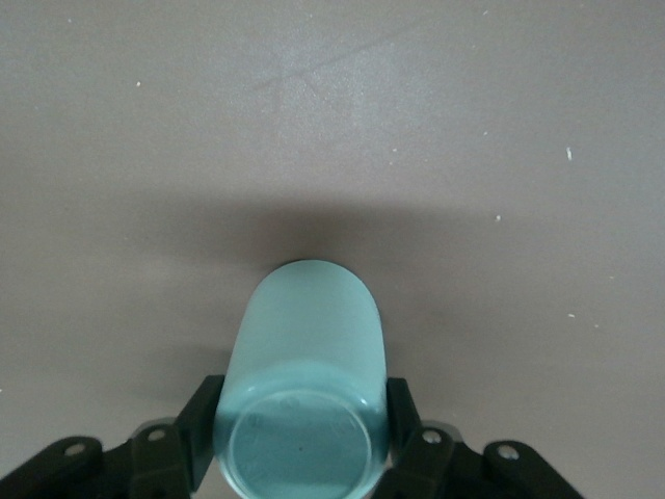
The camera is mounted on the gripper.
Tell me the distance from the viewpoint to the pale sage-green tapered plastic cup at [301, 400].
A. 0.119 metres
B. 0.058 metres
A.
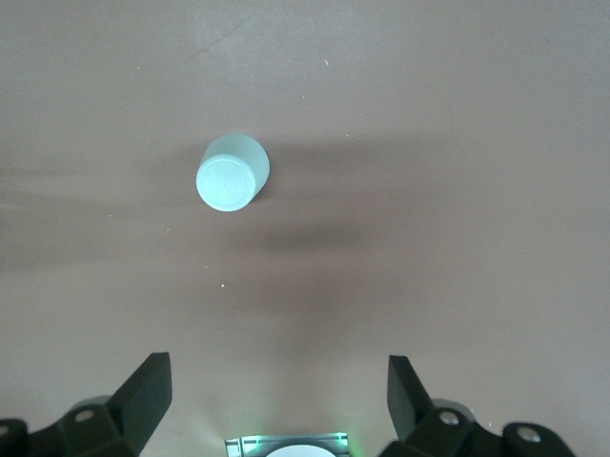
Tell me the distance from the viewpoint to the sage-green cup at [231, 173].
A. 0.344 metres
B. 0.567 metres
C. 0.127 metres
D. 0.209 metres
A.
